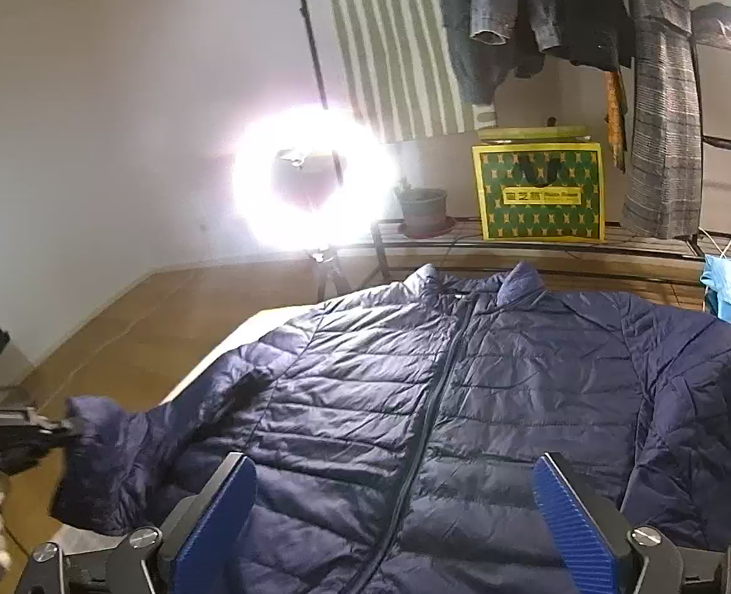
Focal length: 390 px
- lens-to-navy jacket at (466, 436) distance: 0.351 m
- lens-to-point at (178, 496) distance: 0.363 m
- lens-to-point at (100, 198) distance: 2.356 m
- lens-to-point at (569, 357) distance: 0.412 m
- lens-to-point at (639, 339) distance: 0.386 m
- lens-to-point at (360, 22) distance: 0.932 m
- range the navy jacket at (466, 436) to the point at (639, 339): 0.254 m
- viewer distance to the point at (117, 341): 1.750 m
